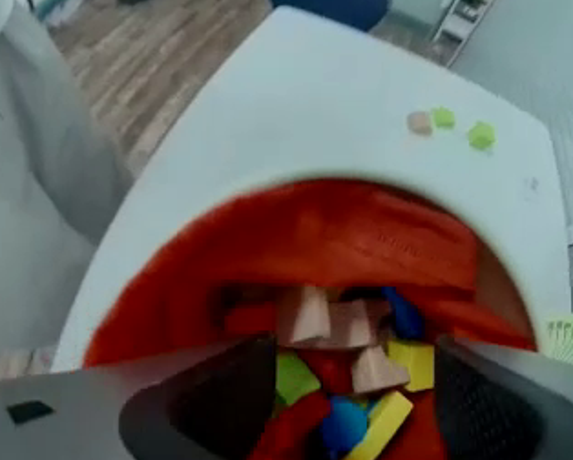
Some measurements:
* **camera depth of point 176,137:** 333 millimetres.
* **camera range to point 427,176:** 330 millimetres.
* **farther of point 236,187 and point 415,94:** Point 415,94.
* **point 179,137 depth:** 334 millimetres.
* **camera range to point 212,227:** 103 millimetres.
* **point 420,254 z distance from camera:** 115 millimetres.
